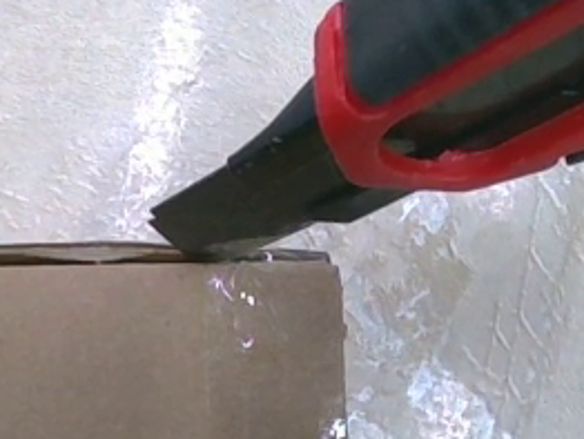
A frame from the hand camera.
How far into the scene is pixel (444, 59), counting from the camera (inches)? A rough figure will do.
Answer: 3 in
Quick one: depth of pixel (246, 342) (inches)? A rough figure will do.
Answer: 4 in
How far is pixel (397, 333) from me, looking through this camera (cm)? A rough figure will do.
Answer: 22 cm
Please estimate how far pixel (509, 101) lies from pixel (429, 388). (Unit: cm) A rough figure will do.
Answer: 15 cm
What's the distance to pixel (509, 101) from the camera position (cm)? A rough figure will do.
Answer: 8 cm
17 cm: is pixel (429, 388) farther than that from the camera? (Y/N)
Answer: Y
